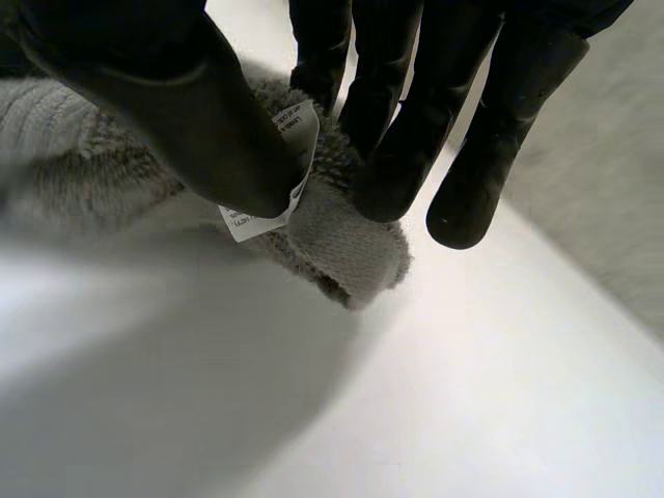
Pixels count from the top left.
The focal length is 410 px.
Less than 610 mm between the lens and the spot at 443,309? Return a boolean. True
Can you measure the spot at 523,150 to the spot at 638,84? ~149 mm
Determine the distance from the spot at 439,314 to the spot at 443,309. ~9 mm
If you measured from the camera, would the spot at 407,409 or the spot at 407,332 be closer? The spot at 407,409
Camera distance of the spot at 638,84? ~506 mm
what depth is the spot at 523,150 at ~590 mm
